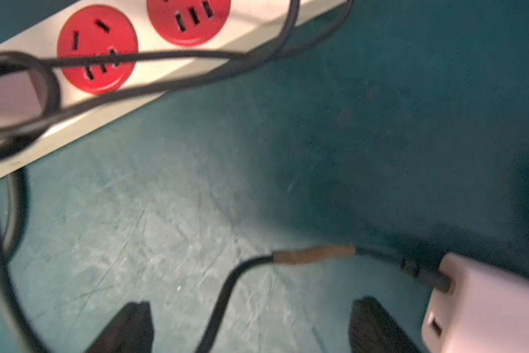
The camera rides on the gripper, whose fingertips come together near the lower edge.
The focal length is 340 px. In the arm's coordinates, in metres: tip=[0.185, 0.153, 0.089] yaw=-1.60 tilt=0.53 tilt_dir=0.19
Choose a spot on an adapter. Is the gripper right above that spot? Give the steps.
Adapter: pixel (501, 333)
Going straight down, the gripper lands at: (271, 246)
Gap right in the picture ~ 0.093 m
Gap up in the picture ~ -0.021 m
Picture right, in the arm's axes = (cos(yaw), sin(yaw)) = (cos(-1.60), sin(-1.60)) = (-0.029, -1.000)
Picture up, in the arm's axes = (-sin(yaw), cos(yaw)) = (1.000, -0.029)
Move = gap right * picture right + gap up * picture up = 0.093 * (-0.029, -1.000) + (-0.021) * (1.000, -0.029) = (-0.024, -0.092) m
Goal = tip + move = (0.185, 0.153) + (-0.024, -0.092) = (0.161, 0.061) m
Distance to move = sqrt((-0.024)**2 + (-0.092)**2) = 0.095 m
Lined up (within 0.02 m)? 0.095 >= 0.02, so no
